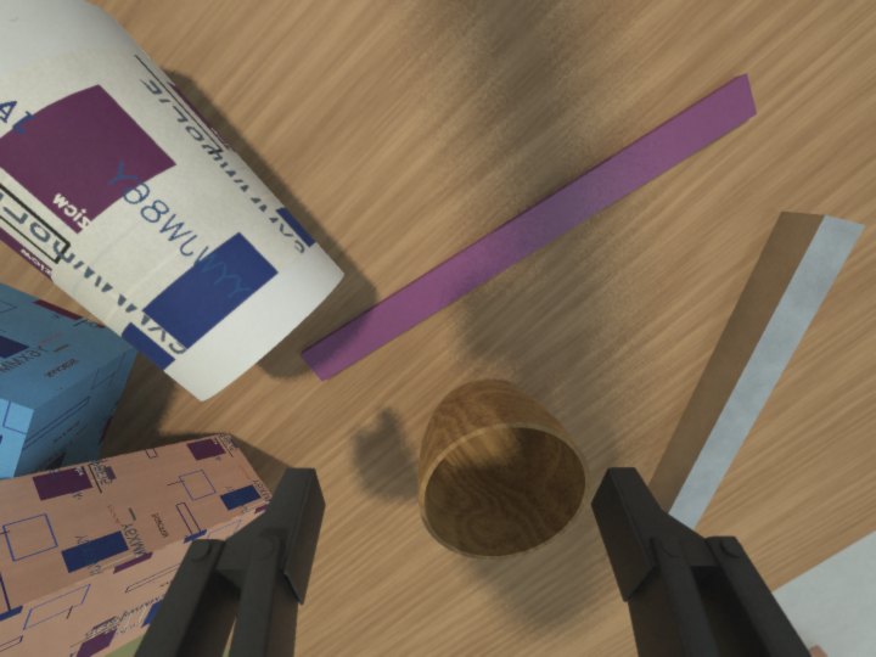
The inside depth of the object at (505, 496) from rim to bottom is 4.6 centimeters.
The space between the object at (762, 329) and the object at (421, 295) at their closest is 5.0 centimeters.
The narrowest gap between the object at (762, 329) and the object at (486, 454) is 8.0 centimeters.
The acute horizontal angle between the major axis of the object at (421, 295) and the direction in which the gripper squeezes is 32 deg.
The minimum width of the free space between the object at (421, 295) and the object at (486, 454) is 3.8 centimeters.
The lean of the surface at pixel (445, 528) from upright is 1 deg.
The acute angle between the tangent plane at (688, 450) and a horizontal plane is 90 deg.
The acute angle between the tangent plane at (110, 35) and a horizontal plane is 77 deg.
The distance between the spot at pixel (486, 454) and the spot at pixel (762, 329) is 14.7 centimeters.
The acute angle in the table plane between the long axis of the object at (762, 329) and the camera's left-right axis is 78 deg.
